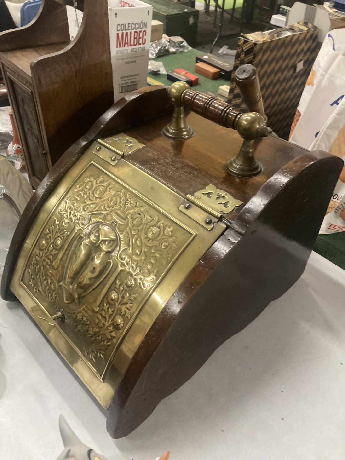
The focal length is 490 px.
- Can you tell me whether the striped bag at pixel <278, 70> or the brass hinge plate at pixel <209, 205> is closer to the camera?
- The brass hinge plate.
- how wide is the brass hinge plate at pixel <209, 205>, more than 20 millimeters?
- Yep.
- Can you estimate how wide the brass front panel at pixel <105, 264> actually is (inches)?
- 10.9 inches.
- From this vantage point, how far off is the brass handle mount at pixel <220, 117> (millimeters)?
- 644 millimeters.
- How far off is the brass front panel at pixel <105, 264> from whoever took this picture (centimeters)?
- 62.6 centimeters.
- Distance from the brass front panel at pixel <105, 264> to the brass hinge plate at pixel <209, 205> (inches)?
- 6.0 inches.
